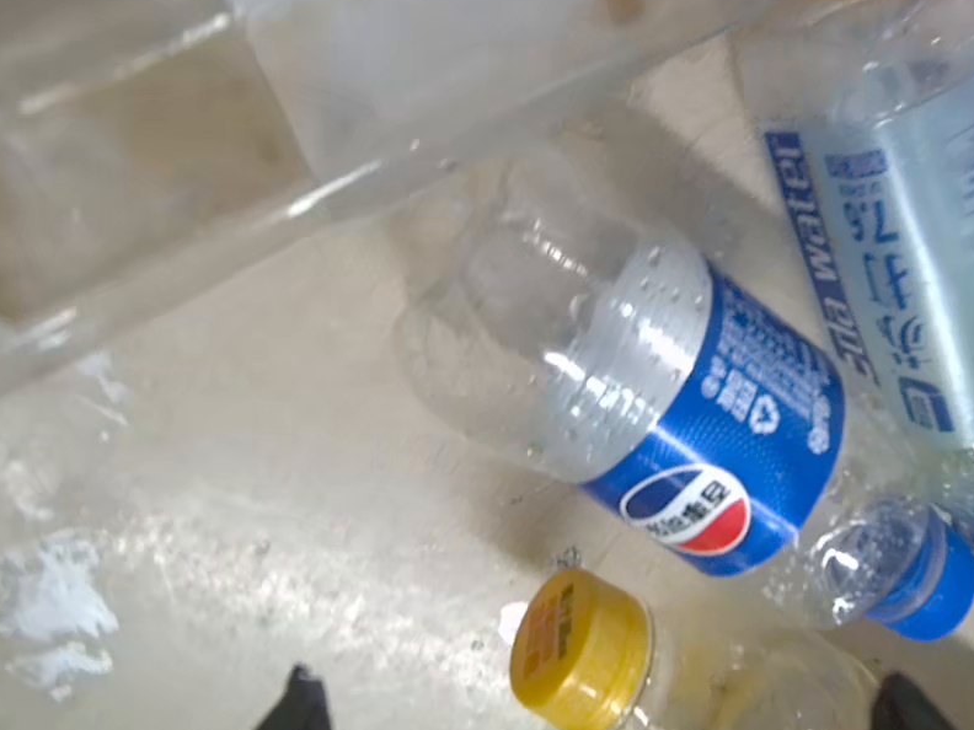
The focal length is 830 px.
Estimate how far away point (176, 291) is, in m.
0.180
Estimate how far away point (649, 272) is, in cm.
15.3
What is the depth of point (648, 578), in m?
0.226
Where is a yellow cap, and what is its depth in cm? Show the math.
Position in the image: (584, 643)
Edges: (522, 625), (642, 685)
Apparent span = sqrt((642 - 522)**2 + (685 - 625)**2) = 134 px
Actual span ~ 2.9 cm
Depth = focal length * actual span / apparent span = 830 * 2.9 / 134 = 18.0 cm
